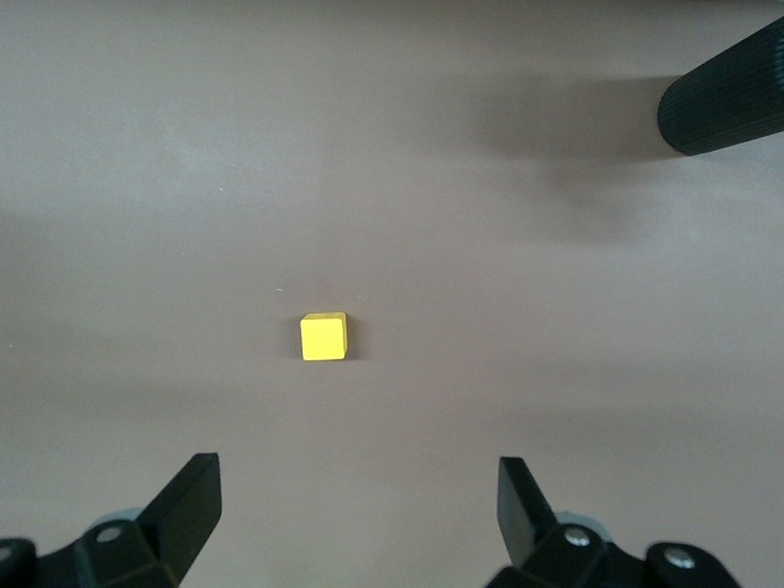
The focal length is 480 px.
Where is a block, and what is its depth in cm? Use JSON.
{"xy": [325, 337], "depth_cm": 55.6}
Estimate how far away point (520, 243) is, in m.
0.592
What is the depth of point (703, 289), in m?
0.593
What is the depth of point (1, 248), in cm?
61.1
